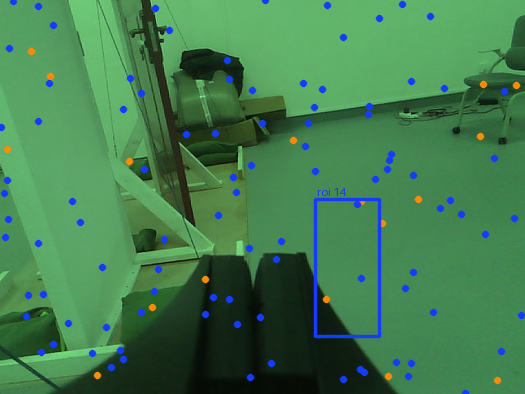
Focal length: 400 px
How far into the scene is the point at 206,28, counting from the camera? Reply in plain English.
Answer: The point at 206,28 has a depth from the camera of 393 centimetres.
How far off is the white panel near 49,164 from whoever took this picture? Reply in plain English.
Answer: Relative to the camera, the white panel near 49,164 sits at a depth of 126 centimetres.
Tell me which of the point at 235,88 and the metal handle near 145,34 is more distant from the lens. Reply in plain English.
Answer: As for the point at 235,88 and the metal handle near 145,34, the farther away is the point at 235,88.
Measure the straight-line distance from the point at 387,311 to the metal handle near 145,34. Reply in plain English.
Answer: The straight-line distance between the point at 387,311 and the metal handle near 145,34 is 143 centimetres.
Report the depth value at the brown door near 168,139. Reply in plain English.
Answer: The photo places the brown door near 168,139 at a depth of 187 centimetres.
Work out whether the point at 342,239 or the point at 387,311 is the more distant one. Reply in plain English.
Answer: Between the point at 342,239 and the point at 387,311, the more distant from the lens is the point at 342,239.
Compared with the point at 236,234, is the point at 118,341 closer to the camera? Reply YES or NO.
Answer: YES
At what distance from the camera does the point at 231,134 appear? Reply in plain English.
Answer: The depth of the point at 231,134 is 367 centimetres.
